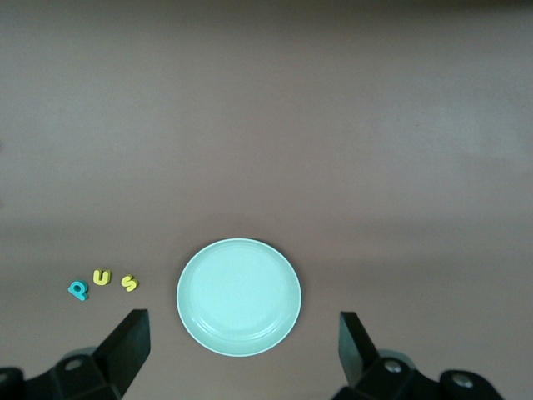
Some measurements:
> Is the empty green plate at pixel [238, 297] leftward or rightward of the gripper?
left
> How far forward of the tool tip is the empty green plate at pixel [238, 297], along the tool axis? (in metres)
roughly 0.355 metres
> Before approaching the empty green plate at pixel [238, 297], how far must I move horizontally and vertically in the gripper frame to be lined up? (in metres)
0.035 metres to the left, 0.142 metres down
